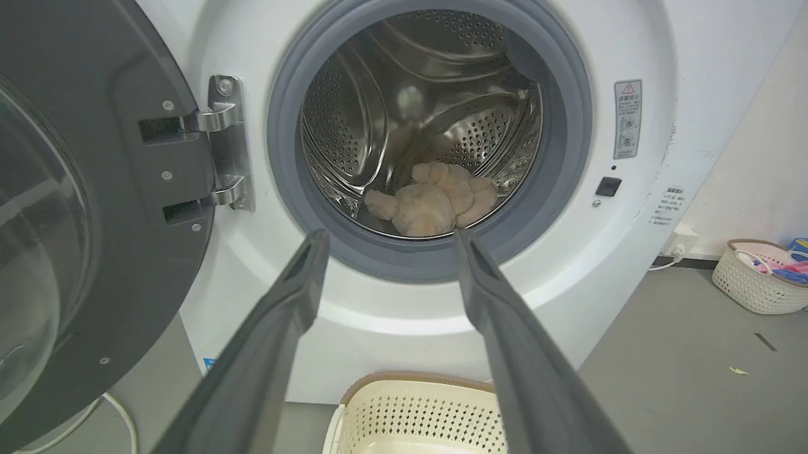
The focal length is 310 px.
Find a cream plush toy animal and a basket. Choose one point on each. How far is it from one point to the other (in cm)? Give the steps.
Cream plush toy animal: at (447, 200), depth ≈ 62.9 cm
Basket: at (408, 412), depth ≈ 50.5 cm
Gap in the image plane ≈ 36.6 cm
Depth gap = 62.9 - 50.5 = 12.4 cm
Distance = √(gap in the image plane² + depth gap²) = √(36.6² + 12.4²) = 38.6 cm
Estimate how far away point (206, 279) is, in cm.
38.4
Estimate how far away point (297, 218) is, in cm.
36.2
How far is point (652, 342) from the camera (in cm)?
77.9
